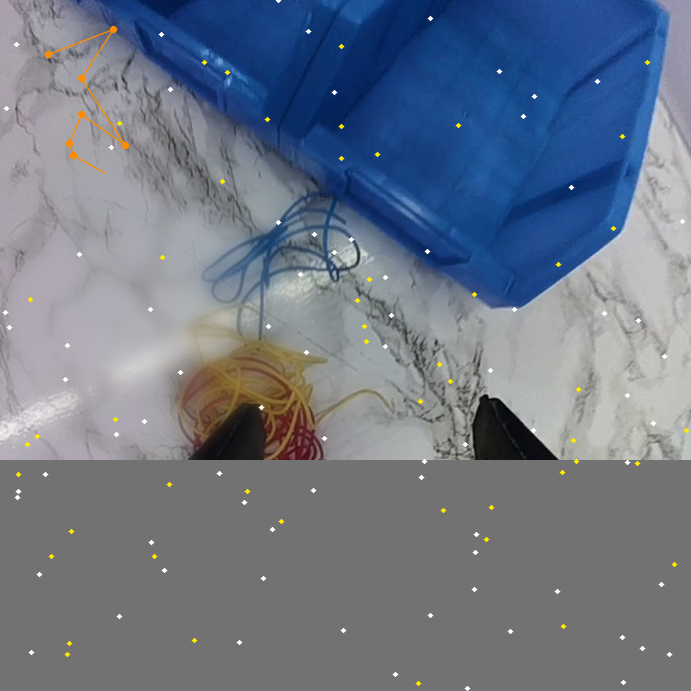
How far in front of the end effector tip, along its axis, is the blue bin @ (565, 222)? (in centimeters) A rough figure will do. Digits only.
10
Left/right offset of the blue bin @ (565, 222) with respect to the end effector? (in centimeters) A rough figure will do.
10 to the right
